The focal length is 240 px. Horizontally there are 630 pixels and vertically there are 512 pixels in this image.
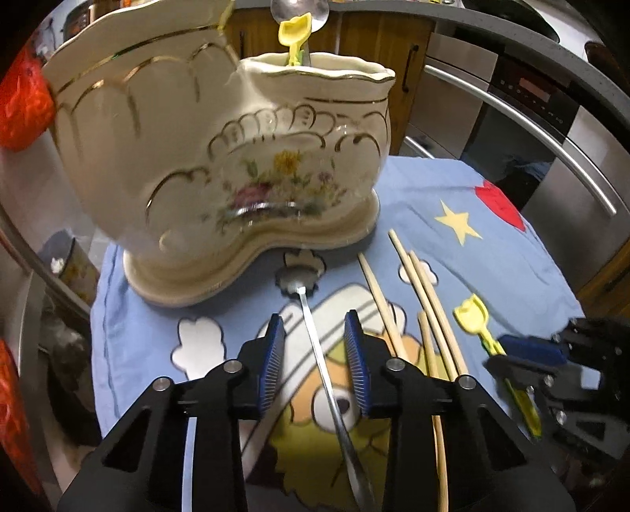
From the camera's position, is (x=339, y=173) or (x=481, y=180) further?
(x=481, y=180)

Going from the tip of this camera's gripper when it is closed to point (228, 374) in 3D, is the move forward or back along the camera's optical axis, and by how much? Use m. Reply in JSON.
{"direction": "back", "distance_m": 0.056}

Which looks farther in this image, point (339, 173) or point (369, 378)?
point (339, 173)

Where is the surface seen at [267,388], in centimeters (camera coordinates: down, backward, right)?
(4.6, -7.8, -1.8)

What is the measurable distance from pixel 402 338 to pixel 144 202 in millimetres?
148

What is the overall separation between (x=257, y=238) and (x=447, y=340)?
0.441ft

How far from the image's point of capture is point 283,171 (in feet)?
0.322

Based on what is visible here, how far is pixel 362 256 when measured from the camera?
0.167 metres

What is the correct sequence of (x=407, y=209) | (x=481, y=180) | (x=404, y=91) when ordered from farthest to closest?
(x=404, y=91) → (x=481, y=180) → (x=407, y=209)

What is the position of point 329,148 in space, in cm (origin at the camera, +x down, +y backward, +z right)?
(-4.7, -9.4, 0.6)

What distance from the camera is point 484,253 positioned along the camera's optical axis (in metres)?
0.182

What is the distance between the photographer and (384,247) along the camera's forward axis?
0.577 ft

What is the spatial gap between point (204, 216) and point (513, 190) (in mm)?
530

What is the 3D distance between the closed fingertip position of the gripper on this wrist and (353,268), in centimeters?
5.1

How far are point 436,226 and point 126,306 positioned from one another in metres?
0.249

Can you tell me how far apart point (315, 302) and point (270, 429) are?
0.260 ft

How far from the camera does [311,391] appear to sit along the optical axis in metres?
0.115

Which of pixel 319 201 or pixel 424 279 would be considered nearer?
pixel 319 201

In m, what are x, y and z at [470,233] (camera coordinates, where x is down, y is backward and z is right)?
(-0.026, -0.195, 0.147)

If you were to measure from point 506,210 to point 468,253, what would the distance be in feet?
0.419

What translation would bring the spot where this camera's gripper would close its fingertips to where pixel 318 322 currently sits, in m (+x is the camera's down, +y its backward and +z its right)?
(0.002, -0.008, 0.002)

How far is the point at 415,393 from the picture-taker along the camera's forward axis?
0.209ft

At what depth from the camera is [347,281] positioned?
15.8 cm

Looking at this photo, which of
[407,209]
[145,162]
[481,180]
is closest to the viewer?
[145,162]

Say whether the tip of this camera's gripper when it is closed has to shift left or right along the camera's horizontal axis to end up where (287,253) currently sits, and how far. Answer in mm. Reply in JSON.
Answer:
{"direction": "left", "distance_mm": 19}

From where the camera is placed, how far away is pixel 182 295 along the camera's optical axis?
0.116m

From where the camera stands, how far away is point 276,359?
0.103 metres
